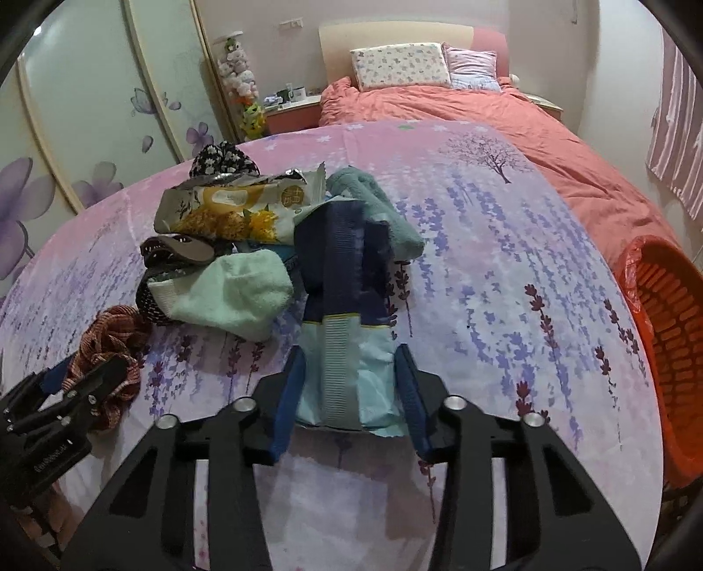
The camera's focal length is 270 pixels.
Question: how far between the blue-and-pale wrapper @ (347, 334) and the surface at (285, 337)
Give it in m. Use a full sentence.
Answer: The blue-and-pale wrapper @ (347, 334) and the surface at (285, 337) are 0.055 m apart.

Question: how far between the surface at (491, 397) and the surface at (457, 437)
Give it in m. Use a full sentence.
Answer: The surface at (491, 397) and the surface at (457, 437) are 0.059 m apart.

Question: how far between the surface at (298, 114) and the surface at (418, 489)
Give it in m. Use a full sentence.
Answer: The surface at (298, 114) and the surface at (418, 489) are 1.985 m apart.

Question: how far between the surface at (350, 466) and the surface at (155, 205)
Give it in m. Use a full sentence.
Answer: The surface at (350, 466) and the surface at (155, 205) are 0.381 m apart.

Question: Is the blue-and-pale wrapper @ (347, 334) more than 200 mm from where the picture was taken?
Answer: no

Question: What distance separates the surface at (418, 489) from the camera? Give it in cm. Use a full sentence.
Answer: The depth of the surface at (418, 489) is 8.8 cm.

